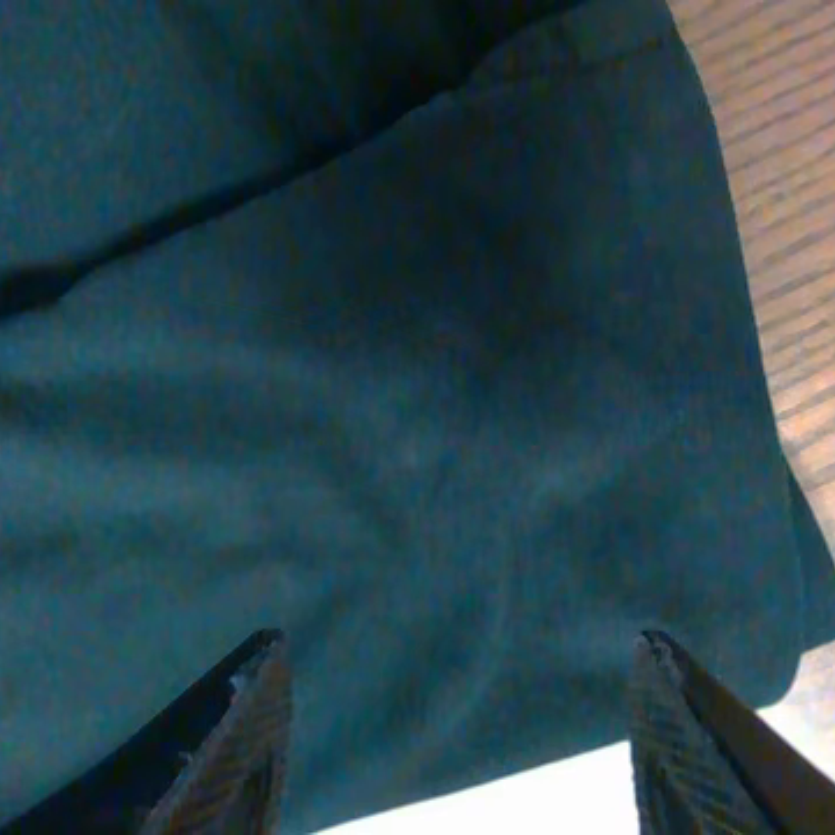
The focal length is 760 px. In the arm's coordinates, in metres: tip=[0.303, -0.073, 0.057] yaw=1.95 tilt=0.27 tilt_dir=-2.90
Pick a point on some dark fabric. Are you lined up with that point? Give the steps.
Dark fabric: at (242, 323)
Going straight down, the gripper lands at: (449, 527)
Error right in the image ≈ -0.042 m
Error up in the image ≈ 0.044 m
Image right, in the arm's axes = (cos(yaw), sin(yaw)) = (cos(1.95), sin(1.95)) = (-0.370, 0.929)
Image up, in the arm's axes = (-sin(yaw), cos(yaw)) = (-0.929, -0.370)
Move = error right × image right + error up × image up = -0.042 × (-0.370, 0.929) + 0.044 × (-0.929, -0.370) = (-0.025, -0.055) m
Target = tip + move = (0.303, -0.073) + (-0.025, -0.055) = (0.278, -0.128) m
Length of the move = √((-0.025)² + (-0.055)²) = 0.060 m
Lined up (within 0.02 m)? 0.060 ≥ 0.02, so no
